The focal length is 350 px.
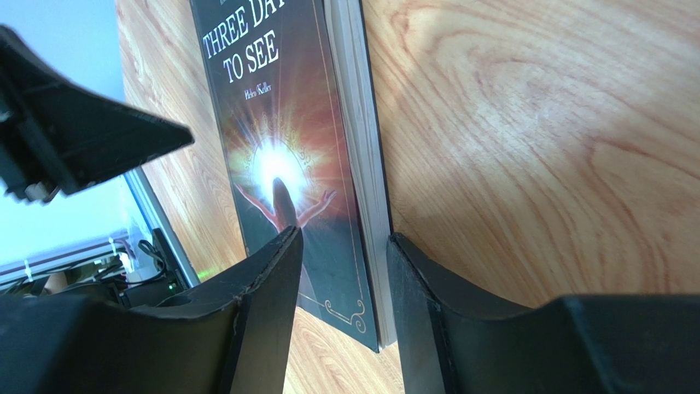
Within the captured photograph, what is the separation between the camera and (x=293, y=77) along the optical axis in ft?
0.52

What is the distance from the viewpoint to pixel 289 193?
18.8 cm

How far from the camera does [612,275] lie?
0.09 metres

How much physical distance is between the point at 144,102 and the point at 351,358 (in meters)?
0.38

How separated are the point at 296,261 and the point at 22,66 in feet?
0.65

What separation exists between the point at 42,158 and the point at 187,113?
0.12 metres

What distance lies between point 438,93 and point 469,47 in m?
0.02

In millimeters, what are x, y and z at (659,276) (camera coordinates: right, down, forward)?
(77, 20, 86)

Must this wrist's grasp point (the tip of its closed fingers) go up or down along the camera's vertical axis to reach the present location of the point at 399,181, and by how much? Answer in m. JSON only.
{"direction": "up", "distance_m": 0.023}

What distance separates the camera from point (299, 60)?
152 mm

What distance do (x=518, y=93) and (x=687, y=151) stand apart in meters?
0.04

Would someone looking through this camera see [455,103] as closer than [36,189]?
Yes

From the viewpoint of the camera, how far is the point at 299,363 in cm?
26.3

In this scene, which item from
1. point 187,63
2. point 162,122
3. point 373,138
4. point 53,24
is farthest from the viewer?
point 53,24

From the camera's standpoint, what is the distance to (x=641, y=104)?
8.0 centimetres

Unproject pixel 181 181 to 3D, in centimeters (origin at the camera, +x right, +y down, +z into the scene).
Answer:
(-17.5, -1.5, 37.7)

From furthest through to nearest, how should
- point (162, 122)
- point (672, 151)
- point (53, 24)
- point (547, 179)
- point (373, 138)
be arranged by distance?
point (53, 24) → point (162, 122) → point (373, 138) → point (547, 179) → point (672, 151)

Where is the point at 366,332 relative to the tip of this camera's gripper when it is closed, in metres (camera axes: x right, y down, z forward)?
(0.011, 0.046, 0.014)

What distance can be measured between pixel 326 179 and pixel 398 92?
0.05 m

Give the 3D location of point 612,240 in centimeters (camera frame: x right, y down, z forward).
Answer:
(7.0, 1.2, 9.2)

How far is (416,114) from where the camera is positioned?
12.8cm

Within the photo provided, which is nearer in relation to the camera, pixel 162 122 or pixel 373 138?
pixel 373 138

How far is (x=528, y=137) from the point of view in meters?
0.10

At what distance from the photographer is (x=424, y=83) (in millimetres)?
122

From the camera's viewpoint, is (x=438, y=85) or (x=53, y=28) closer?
(x=438, y=85)

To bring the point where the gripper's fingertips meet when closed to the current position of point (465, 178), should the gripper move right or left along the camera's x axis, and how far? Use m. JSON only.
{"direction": "right", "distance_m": 0.041}

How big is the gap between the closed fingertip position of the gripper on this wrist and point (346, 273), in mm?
24
